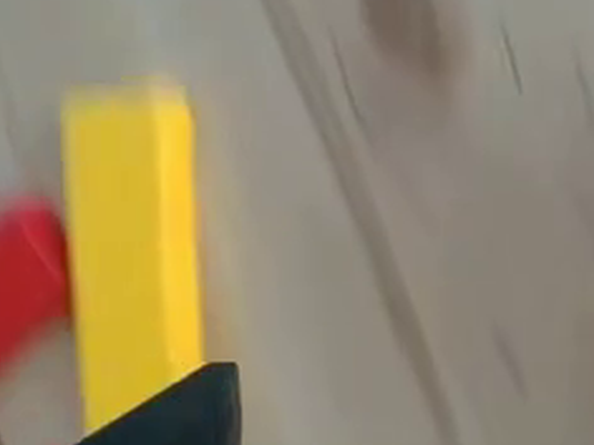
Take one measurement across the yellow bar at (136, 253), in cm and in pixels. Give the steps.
Real size ≈ 3.3 cm
Endpoints: (68, 258), (201, 249)
Apparent size = sqrt((201 - 68)^2 + (258 - 249)^2) = 133 px
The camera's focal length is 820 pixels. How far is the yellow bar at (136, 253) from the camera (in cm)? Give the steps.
Distance from the camera = focal length * real size / apparent size = 820 * 3.3 / 133 = 20.3 cm
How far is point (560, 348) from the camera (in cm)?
17.9
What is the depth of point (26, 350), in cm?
22.4
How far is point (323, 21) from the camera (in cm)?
19.0
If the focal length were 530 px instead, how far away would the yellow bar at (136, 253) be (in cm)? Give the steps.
Distance from the camera = focal length * real size / apparent size = 530 * 3.3 / 133 = 13.2 cm
